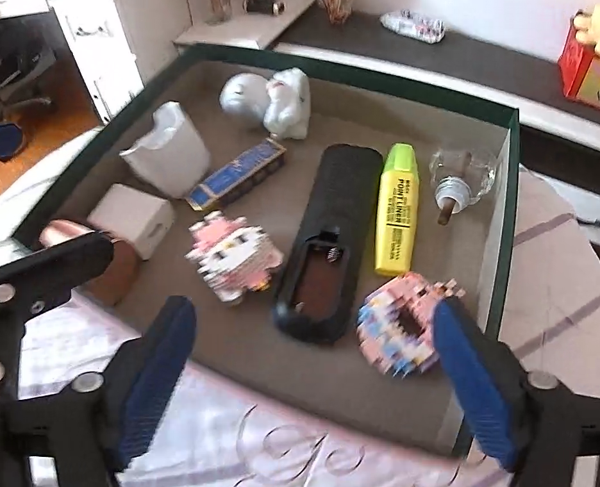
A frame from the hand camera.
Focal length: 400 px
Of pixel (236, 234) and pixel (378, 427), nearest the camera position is pixel (378, 427).
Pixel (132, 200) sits twenty-six centimetres from the camera.
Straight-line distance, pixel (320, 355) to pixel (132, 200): sixteen centimetres.
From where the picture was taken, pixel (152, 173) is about twenty-five centimetres away.
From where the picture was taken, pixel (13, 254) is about twenty-six centimetres away.
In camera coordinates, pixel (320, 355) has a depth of twenty-one centimetres.
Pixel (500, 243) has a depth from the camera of twenty centimetres.
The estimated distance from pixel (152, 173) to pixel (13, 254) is fifteen centimetres.
